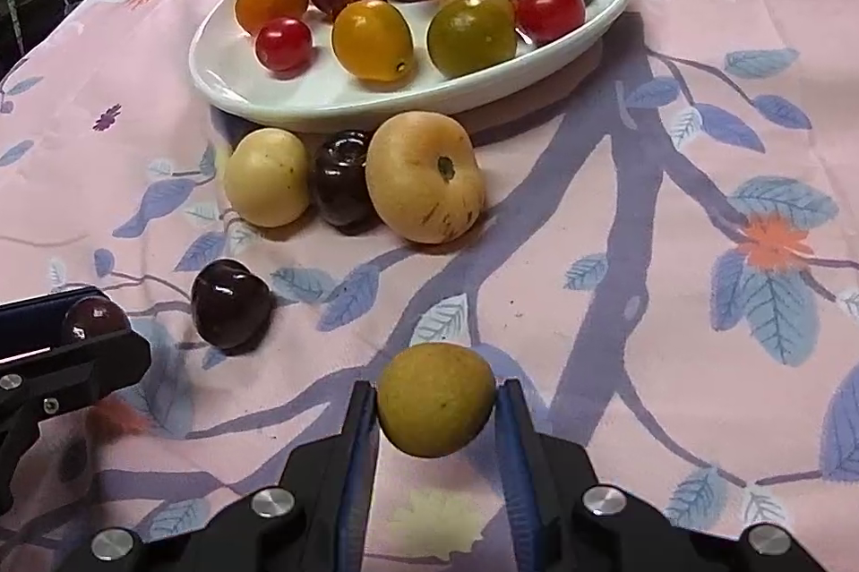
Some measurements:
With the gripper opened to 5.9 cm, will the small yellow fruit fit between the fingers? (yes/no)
yes
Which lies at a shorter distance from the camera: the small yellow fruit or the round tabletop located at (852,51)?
small yellow fruit
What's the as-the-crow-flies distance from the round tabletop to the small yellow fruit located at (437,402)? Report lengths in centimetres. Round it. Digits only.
27
